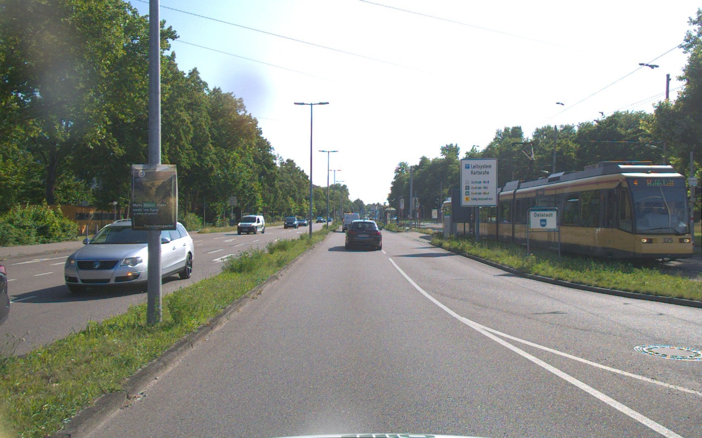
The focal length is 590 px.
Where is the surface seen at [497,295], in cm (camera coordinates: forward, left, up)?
(1219, -291, -158)

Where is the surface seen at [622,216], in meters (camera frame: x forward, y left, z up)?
(21.00, -9.45, -0.06)

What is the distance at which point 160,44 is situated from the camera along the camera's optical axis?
783 cm

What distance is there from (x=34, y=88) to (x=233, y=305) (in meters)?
24.3

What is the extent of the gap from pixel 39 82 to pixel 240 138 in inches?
1644

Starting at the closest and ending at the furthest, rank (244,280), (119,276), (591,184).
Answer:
1. (119,276)
2. (244,280)
3. (591,184)

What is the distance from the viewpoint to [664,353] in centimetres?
690

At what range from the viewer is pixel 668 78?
39873mm

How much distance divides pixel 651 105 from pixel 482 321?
34.3 meters

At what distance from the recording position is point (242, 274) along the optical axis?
14.6 meters

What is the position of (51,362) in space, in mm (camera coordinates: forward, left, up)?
(5772, 2983, -1375)

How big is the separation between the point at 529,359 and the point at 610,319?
3.51m

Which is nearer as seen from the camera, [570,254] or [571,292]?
[571,292]

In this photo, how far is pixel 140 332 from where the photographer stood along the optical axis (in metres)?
7.21

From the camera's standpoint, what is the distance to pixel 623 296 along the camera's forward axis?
12.5 m

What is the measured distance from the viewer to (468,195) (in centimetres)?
3114

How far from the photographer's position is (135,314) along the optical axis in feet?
27.2

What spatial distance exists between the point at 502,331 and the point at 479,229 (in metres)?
31.9

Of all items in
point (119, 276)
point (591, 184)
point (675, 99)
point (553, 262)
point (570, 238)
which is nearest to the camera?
point (119, 276)

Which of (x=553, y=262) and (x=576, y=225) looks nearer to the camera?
(x=553, y=262)

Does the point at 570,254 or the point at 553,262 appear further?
the point at 570,254

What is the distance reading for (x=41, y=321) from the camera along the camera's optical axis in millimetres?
8967

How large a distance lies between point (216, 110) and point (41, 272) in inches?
2175
